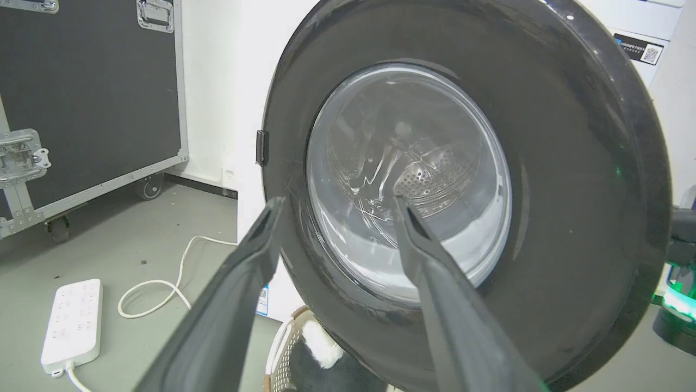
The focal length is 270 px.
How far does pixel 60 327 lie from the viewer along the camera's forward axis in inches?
21.62

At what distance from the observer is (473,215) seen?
0.441 metres

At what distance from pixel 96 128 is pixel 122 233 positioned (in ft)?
1.194

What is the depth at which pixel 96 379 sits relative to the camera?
49.9cm

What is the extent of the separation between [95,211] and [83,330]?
0.643 m

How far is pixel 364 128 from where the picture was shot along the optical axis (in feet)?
1.511

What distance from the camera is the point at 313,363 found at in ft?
1.627

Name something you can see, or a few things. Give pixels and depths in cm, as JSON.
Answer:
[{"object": "black flight case", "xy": [81, 81], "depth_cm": 72.6}]

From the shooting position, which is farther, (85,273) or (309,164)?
(85,273)

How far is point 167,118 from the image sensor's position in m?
1.053

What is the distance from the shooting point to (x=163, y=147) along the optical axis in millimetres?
1073

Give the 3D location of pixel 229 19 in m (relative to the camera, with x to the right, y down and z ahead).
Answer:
(-0.422, -0.627, 0.957)

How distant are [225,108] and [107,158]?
44.2 cm

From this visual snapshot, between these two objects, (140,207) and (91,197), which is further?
(140,207)

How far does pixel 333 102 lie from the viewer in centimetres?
44.6

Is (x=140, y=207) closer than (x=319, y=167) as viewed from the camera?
No

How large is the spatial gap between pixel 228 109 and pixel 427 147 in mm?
929

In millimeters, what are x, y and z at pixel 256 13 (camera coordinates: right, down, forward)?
(-139, -280, 414)
